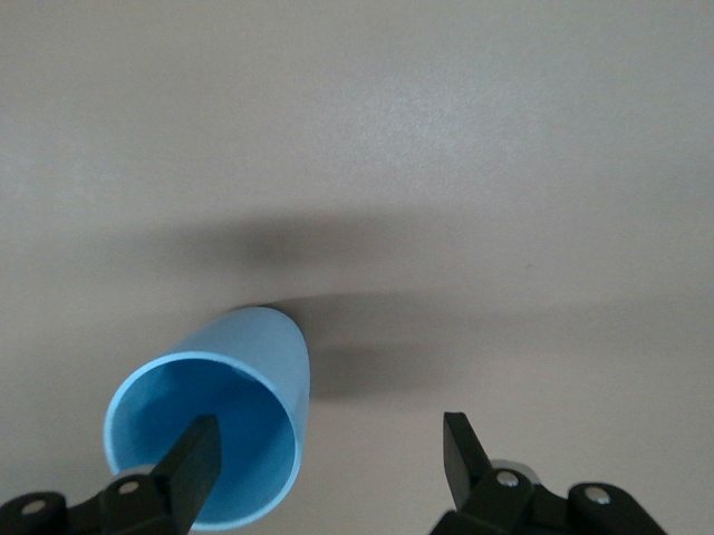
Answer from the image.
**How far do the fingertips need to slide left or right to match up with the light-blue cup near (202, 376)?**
left: 7.9 cm

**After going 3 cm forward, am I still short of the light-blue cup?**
yes

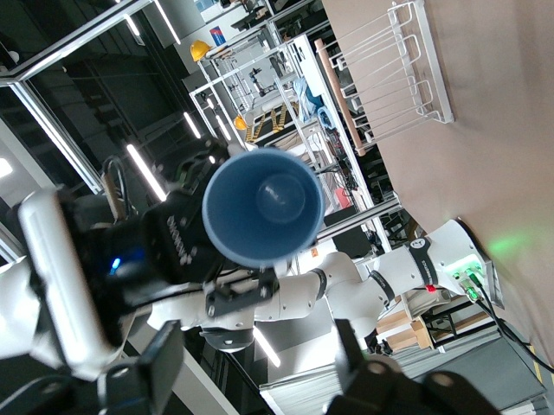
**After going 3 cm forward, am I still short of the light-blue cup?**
yes

